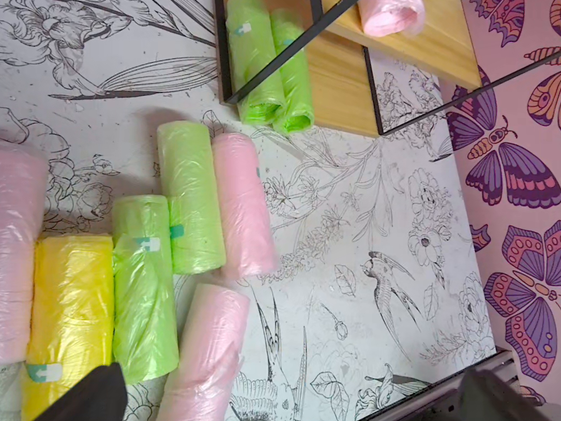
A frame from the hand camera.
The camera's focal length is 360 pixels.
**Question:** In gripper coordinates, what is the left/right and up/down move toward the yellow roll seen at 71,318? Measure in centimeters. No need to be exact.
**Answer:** 15 centimeters left; 10 centimeters down.

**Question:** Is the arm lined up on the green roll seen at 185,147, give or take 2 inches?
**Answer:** no

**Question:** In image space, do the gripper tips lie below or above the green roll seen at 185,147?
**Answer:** Below.

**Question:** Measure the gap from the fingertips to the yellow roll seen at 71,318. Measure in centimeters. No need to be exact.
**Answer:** Roughly 22 centimeters.

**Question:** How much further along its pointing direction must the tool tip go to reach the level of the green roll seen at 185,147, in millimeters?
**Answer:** 253 millimeters forward.

